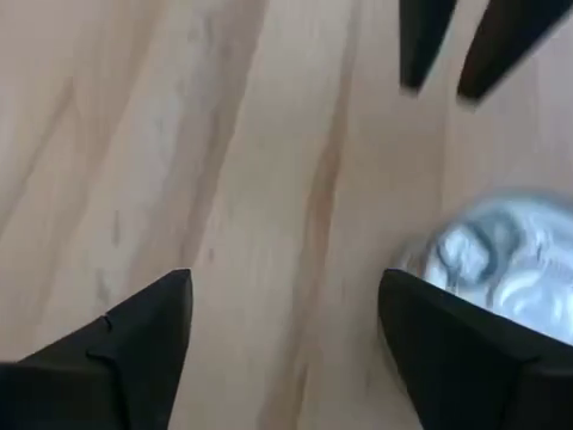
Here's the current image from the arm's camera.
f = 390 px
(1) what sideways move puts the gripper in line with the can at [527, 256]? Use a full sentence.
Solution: To be in line with the can at [527, 256], the fingertips should slide 8.0 centimeters to the right.
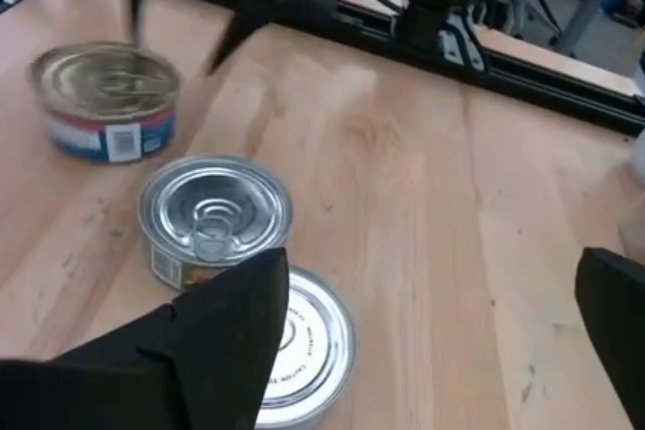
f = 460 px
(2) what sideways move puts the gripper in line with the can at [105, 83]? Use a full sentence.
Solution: To be in line with the can at [105, 83], the fingertips should slide 19.6 centimeters to the left.
